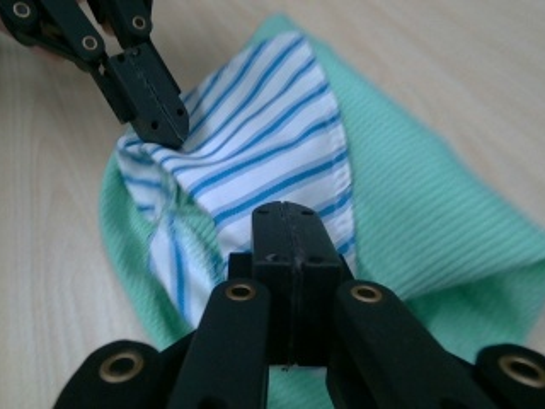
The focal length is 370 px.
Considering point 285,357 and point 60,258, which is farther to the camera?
point 60,258

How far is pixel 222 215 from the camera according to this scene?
120mm

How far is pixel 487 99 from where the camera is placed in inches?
7.50

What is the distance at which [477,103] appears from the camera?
7.47 inches

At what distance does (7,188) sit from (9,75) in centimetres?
10.5

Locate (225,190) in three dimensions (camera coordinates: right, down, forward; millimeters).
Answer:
(-17, -5, 130)

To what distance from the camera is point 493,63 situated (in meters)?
0.203

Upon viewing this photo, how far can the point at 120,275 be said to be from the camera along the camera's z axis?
144mm

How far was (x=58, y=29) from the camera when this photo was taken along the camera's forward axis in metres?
0.131

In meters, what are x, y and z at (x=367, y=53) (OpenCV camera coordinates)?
(0.054, -0.086, 0.216)

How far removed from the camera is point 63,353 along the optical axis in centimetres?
14.1

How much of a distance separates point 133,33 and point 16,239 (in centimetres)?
11.3

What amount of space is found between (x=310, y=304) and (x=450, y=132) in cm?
14.2

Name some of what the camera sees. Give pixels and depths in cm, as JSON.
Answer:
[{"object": "green cloth", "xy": [430, 222], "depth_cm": 10.9}]

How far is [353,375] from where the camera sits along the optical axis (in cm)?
6.5

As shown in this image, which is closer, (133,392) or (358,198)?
(133,392)

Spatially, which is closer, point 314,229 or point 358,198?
point 314,229

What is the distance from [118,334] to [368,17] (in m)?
0.225
